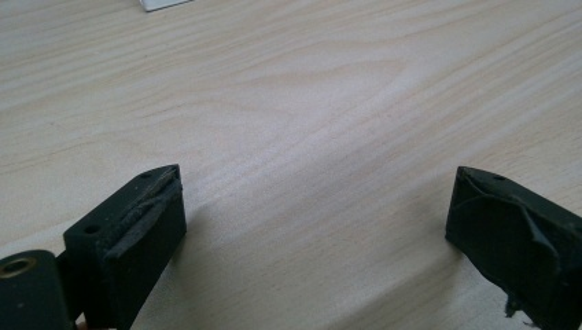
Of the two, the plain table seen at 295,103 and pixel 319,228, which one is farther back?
plain table seen at 295,103
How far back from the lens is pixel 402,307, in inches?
3.4
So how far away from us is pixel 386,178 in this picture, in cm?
10.5
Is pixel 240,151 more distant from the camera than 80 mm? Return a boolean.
True
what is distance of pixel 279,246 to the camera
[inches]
3.7
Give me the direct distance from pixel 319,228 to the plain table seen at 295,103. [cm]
5.2
